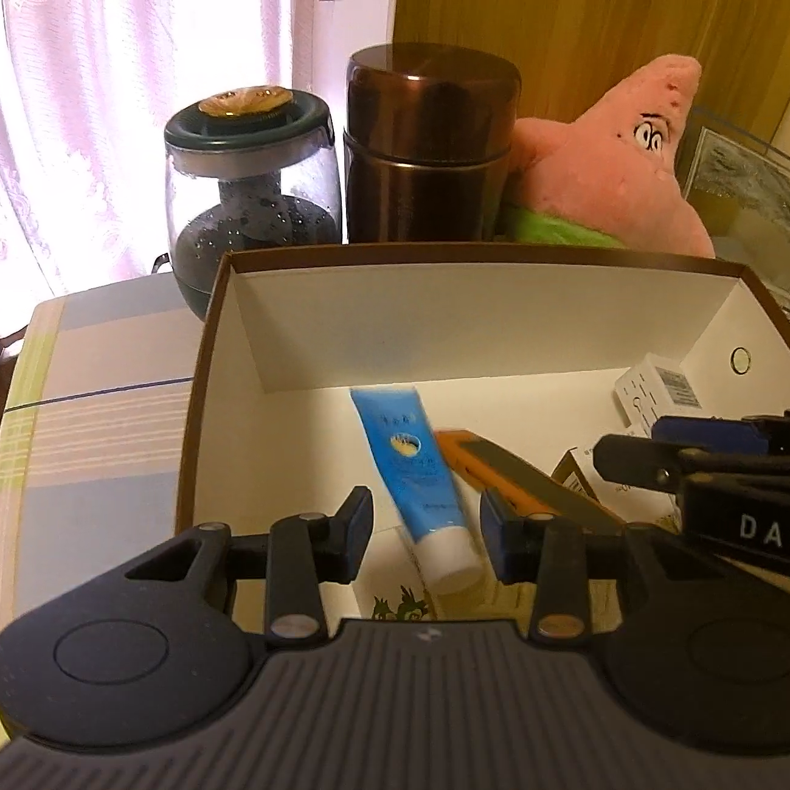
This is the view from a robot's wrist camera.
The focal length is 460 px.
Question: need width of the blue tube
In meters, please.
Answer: 0.037 m or so.

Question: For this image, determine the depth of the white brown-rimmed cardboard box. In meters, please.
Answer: It's 0.290 m away.

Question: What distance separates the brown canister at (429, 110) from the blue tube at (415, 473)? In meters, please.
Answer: Looks like 0.207 m.

